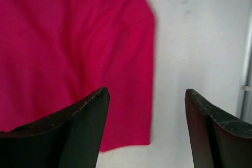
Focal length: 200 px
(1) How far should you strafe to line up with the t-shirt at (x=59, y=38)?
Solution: 13.4 centimeters left.
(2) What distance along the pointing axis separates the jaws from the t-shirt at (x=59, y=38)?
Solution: Roughly 14.2 centimeters.
